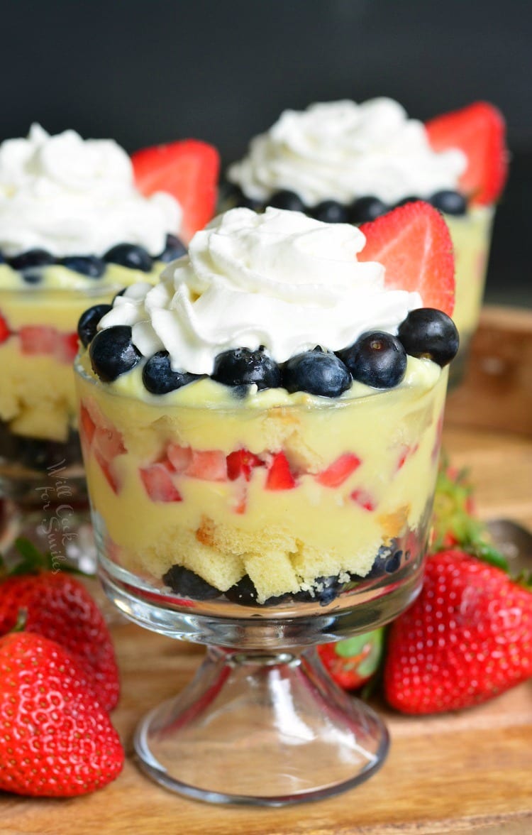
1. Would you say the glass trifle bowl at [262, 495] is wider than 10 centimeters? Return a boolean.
False
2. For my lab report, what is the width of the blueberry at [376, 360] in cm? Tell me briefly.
Something like 1.6 centimeters.
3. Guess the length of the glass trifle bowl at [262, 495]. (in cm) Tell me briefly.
Estimated 14.2 centimeters.
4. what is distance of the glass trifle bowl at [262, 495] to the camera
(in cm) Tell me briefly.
Somewhere near 39.2 centimeters.
